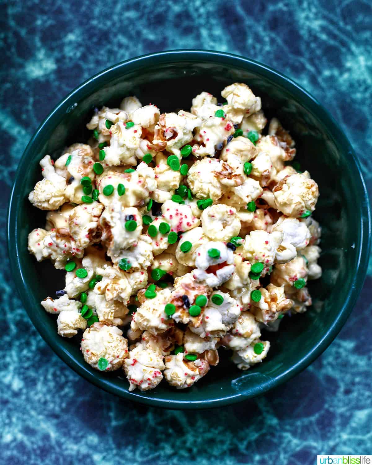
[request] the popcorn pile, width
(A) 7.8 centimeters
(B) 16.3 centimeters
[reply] B
